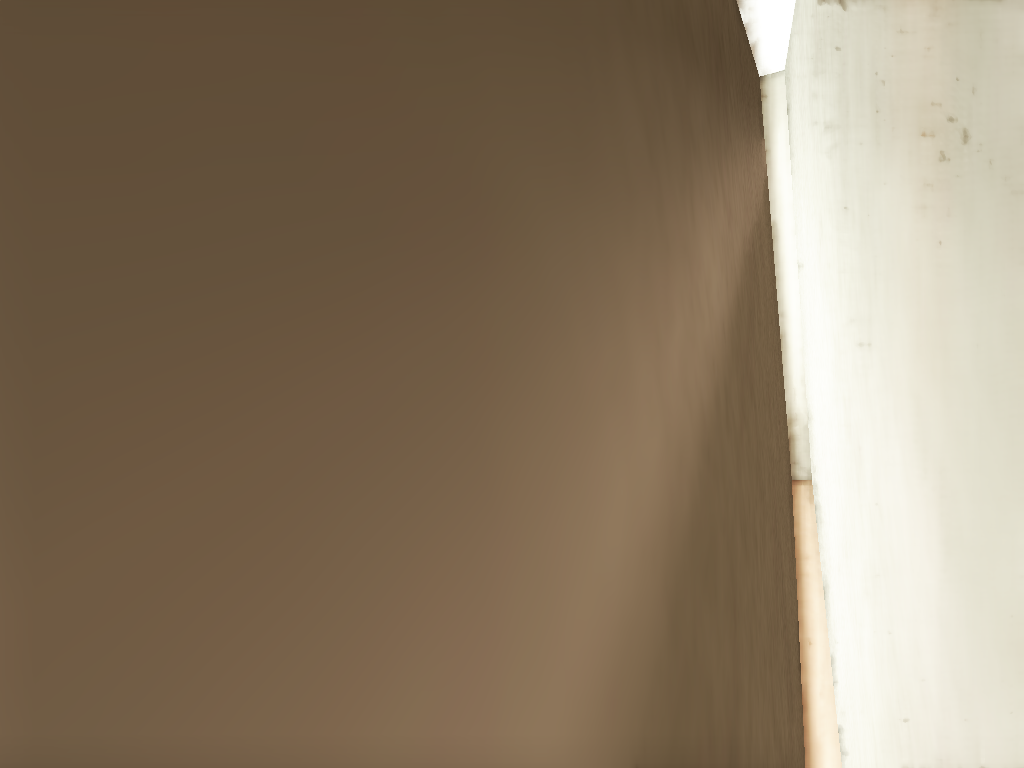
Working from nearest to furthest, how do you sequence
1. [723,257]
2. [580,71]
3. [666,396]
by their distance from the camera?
[580,71] → [666,396] → [723,257]

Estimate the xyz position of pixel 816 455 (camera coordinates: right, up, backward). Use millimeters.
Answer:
(1272, -299, -2350)

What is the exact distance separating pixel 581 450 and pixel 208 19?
128 millimetres

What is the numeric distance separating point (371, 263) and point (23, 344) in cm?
4.6

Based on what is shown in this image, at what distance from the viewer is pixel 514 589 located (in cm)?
12.0

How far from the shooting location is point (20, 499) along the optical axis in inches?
1.78

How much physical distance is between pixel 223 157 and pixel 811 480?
423.6 cm

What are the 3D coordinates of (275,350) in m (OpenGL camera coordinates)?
(-0.029, 0.004, -0.069)

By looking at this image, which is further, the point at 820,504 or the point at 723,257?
the point at 820,504

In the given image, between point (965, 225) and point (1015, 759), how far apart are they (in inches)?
7.94

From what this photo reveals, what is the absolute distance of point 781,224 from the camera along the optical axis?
322.9 centimetres

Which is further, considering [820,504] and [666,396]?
[820,504]

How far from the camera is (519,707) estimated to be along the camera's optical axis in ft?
0.389

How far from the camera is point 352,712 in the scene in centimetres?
7.6

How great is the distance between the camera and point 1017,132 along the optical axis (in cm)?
16.7

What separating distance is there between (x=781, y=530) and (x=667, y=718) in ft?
4.792

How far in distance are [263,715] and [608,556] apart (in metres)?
0.130

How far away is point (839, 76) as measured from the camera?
1.940 feet

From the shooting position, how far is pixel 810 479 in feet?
12.242

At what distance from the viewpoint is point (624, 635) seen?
18.8 centimetres

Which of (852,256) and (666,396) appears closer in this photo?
(666,396)

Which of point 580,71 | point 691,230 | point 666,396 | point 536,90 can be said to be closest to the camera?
point 536,90

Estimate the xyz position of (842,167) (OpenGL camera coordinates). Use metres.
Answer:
(0.367, 0.241, -0.625)
